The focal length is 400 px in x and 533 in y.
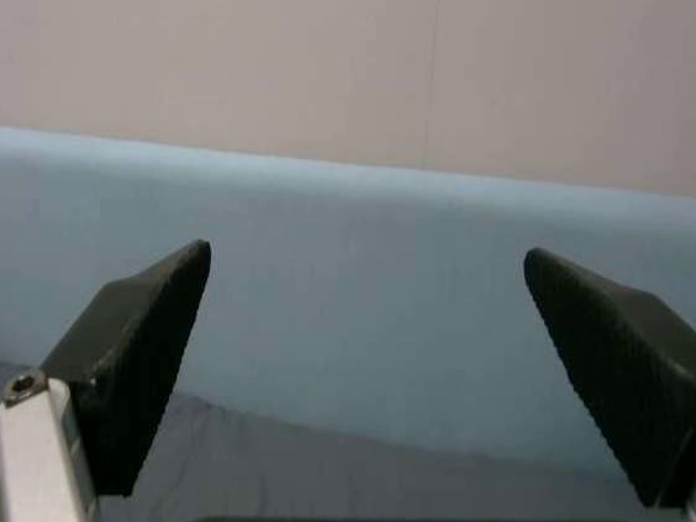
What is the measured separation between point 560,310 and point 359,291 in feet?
1.009

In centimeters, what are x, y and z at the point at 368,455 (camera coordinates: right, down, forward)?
(2.2, 16.3, 44.4)

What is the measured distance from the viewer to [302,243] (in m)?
0.416

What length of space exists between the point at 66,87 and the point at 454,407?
58.9cm

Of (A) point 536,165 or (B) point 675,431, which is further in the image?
(A) point 536,165

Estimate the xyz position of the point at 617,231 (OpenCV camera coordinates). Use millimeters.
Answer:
(255, -21, 383)

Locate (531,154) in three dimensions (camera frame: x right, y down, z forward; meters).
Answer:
(0.214, -0.093, 0.471)

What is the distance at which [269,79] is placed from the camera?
19.42 inches

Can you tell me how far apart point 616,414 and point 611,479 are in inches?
17.26

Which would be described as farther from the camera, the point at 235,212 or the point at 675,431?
the point at 235,212

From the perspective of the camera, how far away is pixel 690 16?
0.438 metres

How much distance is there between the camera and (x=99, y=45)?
1.683ft

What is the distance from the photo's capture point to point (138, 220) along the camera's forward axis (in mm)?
436

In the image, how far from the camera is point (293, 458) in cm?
44.1

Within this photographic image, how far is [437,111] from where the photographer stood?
476 mm

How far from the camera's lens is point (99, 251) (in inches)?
17.53

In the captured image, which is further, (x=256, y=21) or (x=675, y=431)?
(x=256, y=21)

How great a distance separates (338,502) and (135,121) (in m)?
0.445

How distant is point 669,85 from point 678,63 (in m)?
0.018

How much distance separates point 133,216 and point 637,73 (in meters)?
0.573

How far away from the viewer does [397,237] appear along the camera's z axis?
1.327 ft
